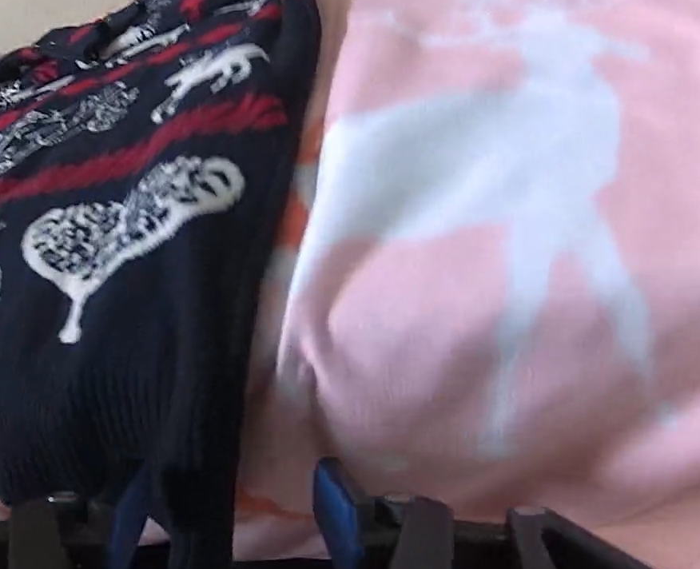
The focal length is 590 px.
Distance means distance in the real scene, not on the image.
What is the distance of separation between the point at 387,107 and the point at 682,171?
8.9 cm

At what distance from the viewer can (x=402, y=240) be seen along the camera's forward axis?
143 mm

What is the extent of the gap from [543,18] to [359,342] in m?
0.15

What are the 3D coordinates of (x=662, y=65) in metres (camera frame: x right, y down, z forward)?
(0.100, -0.068, 0.156)

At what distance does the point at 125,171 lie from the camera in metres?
0.20

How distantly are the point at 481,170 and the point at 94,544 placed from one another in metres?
0.12

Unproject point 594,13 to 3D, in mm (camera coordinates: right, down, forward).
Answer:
(94, -100, 189)

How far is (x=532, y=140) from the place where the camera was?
0.501 ft

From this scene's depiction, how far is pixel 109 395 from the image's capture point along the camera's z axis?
0.13 metres

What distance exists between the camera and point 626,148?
0.14m

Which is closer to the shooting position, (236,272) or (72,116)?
(236,272)

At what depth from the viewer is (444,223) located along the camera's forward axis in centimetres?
14.3

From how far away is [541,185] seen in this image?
5.58 inches

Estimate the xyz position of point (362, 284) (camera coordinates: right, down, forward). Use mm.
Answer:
(3, 0, 136)

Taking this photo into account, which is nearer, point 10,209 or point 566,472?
point 566,472

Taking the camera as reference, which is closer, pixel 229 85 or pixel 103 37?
pixel 229 85

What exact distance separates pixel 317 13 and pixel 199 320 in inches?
7.00

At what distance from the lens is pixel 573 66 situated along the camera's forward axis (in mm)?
170

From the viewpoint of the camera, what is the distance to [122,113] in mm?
246

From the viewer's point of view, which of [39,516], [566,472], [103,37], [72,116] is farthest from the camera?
[103,37]

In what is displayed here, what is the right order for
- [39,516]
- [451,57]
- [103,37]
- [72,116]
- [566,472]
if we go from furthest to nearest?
[103,37]
[72,116]
[451,57]
[566,472]
[39,516]

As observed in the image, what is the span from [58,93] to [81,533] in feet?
1.05

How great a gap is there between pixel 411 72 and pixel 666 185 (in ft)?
0.31
